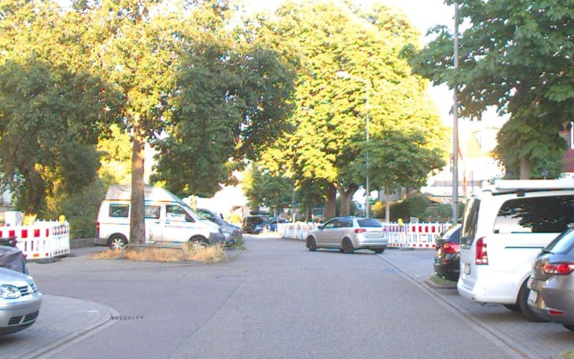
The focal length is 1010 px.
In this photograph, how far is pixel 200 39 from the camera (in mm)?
33245

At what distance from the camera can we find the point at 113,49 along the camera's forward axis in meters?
31.1

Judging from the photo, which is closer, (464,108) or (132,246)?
(464,108)

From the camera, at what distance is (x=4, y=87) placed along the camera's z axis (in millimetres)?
32071

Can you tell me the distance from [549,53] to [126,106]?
15487 millimetres

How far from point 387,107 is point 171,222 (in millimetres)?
19428

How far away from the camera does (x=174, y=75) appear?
30.9m

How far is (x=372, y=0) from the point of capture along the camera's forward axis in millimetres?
75044

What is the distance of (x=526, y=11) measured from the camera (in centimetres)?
1996

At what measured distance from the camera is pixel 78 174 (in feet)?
151

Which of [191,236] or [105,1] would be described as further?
[191,236]

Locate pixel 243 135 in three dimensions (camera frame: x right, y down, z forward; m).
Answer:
(-1.59, -1.54, 37.67)

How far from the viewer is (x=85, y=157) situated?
46.3 meters

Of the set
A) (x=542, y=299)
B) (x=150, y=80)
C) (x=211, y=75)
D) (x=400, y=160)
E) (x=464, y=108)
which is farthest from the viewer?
(x=400, y=160)

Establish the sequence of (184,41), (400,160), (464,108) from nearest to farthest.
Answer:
(464,108), (184,41), (400,160)

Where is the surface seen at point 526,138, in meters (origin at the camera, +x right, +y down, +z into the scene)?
(5.20, -0.85, 21.80)

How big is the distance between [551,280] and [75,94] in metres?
22.6

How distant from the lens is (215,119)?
3147cm

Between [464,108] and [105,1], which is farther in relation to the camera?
[105,1]

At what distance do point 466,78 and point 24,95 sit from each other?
1527 centimetres

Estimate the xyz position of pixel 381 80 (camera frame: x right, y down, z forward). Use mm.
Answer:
(5102, -5085, 54762)

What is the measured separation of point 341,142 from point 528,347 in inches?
2158

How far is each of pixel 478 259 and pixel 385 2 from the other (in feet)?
189
